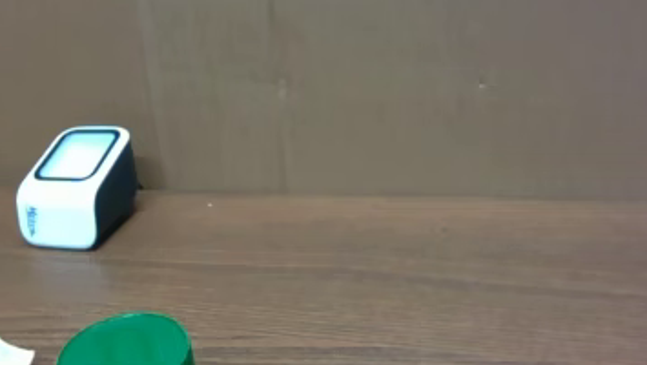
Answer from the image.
| the spot at pixel [620, 134] observed depth (centimetres) | 58.0 |
| the spot at pixel [341, 210] z-depth (centimetres) | 61.0 |
| depth order the spot at pixel [124, 64] vs the spot at pixel [352, 353] - farther | spot at pixel [124, 64] |
| depth to the spot at pixel [177, 331] (centimetres) | 28.4 |
| the spot at pixel [205, 340] depth (from camera) (centimetres) | 41.3 |
| the spot at pixel [441, 72] depth estimate (centimetres) | 58.2 |
| the spot at pixel [205, 340] distance from the spot at pixel [620, 134] (centimetres) | 41.9 |
